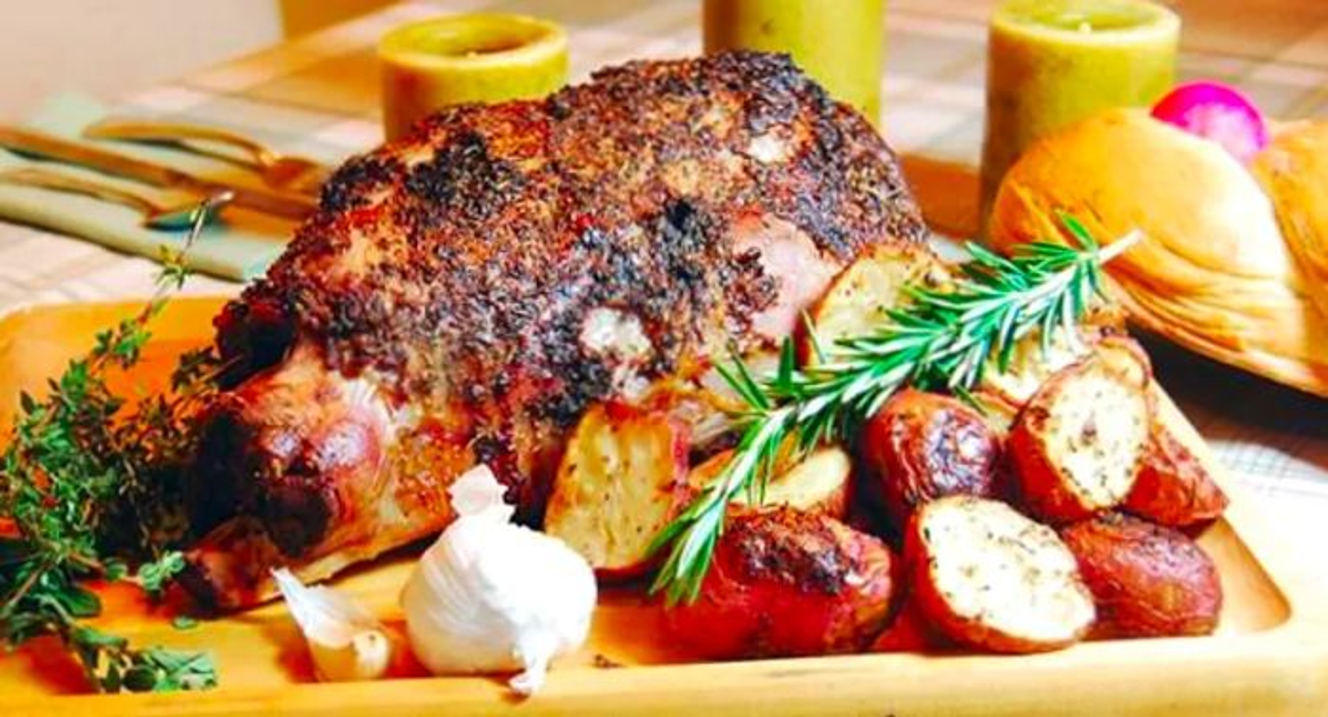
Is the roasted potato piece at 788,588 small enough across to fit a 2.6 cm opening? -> no
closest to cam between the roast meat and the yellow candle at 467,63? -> roast meat
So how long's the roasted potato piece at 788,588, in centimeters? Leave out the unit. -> 6.5
